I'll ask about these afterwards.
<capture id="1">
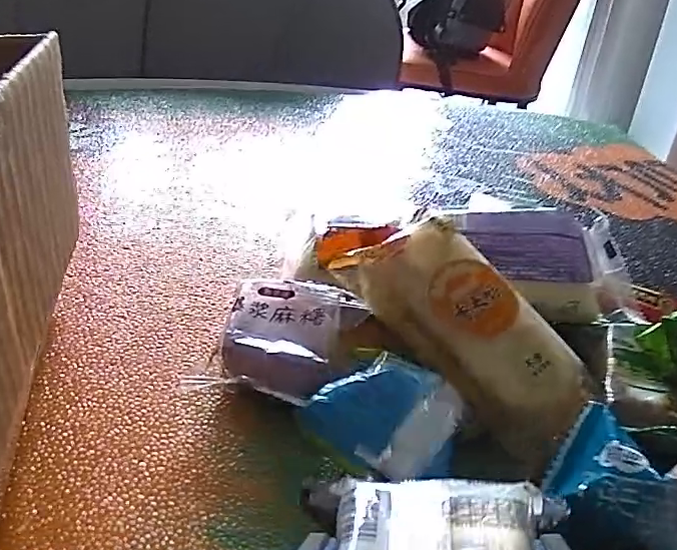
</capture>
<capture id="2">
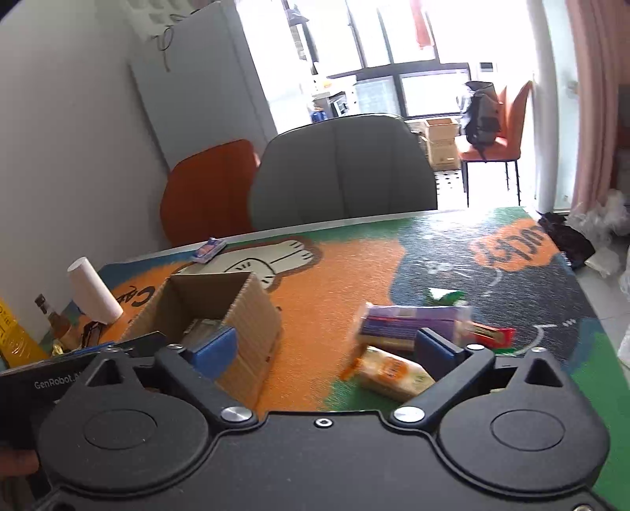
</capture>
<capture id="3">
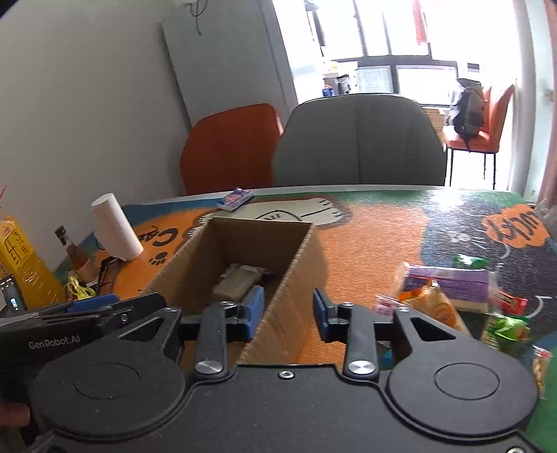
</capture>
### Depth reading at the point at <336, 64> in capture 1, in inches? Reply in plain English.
The depth at the point at <336, 64> in capture 1 is 26.6 inches.

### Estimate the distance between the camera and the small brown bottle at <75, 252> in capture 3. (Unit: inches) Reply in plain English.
The estimated depth of the small brown bottle at <75, 252> in capture 3 from the camera is 16.4 inches.

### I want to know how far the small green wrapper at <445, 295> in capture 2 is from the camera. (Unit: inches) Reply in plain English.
The estimated depth of the small green wrapper at <445, 295> in capture 2 from the camera is 12.4 inches.

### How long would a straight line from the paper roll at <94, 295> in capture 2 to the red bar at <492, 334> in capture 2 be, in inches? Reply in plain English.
Measured point to point, the paper roll at <94, 295> in capture 2 and the red bar at <492, 334> in capture 2 are 26.1 inches apart.

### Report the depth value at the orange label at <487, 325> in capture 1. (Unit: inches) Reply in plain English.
Looking through the camera, the orange label at <487, 325> in capture 1 is about 9.5 inches away.

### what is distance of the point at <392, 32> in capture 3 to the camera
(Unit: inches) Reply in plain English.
The camera's distance to the point at <392, 32> in capture 3 comes out to 83.7 inches.

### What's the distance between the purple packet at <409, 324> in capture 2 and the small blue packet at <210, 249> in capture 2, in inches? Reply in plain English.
The vector from the purple packet at <409, 324> in capture 2 to the small blue packet at <210, 249> in capture 2 has a length of 18.2 inches.

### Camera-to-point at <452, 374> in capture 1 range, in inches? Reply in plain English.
Measured from the camera, the point at <452, 374> in capture 1 is 9.3 inches away.

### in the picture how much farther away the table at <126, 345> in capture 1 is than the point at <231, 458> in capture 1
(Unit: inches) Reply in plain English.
The table at <126, 345> in capture 1 is farther from the camera than the point at <231, 458> in capture 1 by 1.6 inches.

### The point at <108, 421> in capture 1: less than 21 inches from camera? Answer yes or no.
yes

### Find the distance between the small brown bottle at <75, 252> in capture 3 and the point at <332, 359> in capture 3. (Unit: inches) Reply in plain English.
Taking depth into account, the small brown bottle at <75, 252> in capture 3 and the point at <332, 359> in capture 3 are 20.9 inches apart.

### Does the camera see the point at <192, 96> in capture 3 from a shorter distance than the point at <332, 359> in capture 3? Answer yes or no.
no

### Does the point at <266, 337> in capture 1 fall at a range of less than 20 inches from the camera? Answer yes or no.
yes

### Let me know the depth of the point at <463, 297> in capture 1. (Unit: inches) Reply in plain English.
The point at <463, 297> in capture 1 has a depth from the camera of 9.6 inches.

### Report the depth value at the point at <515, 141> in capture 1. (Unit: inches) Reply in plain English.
The camera is separated from the point at <515, 141> in capture 1 by 20.1 inches.

